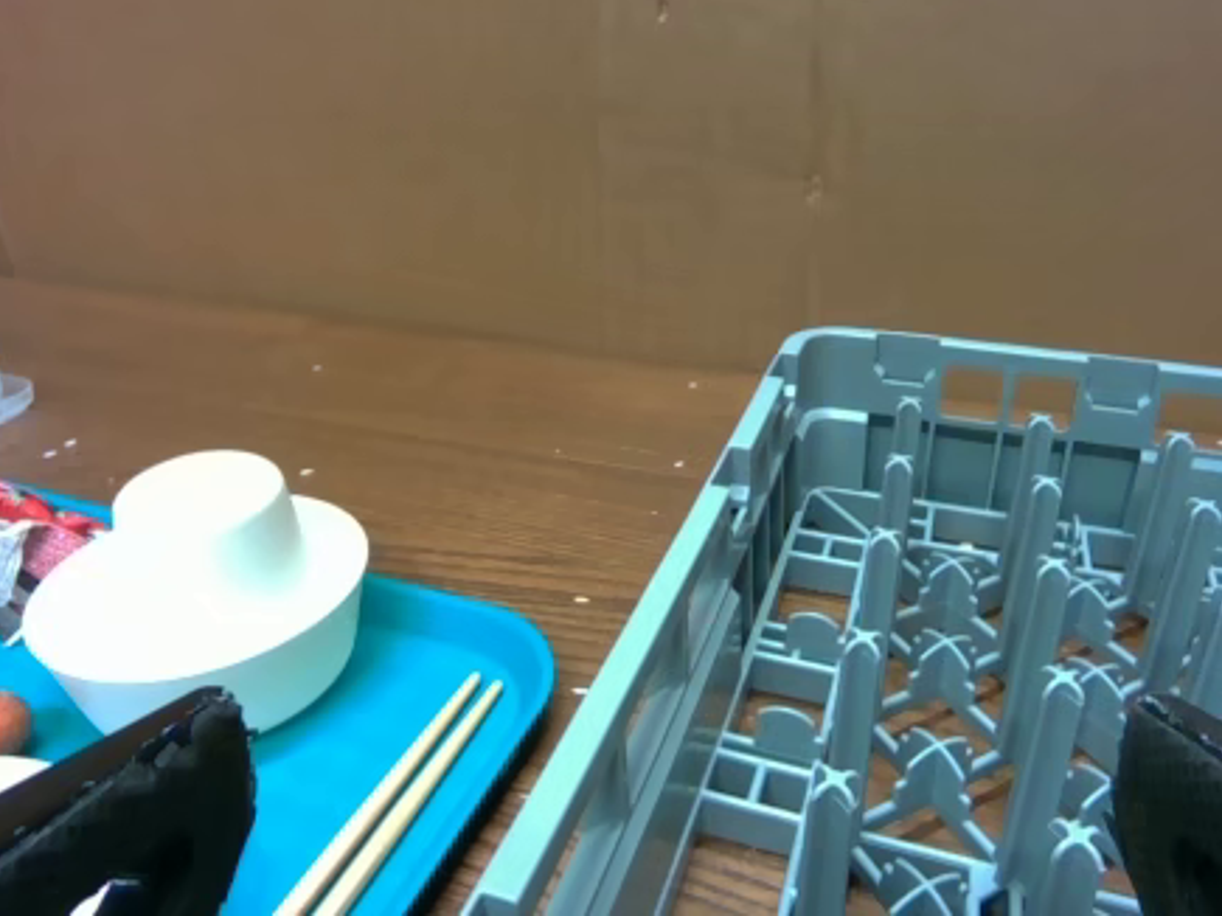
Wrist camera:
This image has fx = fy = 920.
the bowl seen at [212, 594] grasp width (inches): 4
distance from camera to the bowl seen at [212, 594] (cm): 32
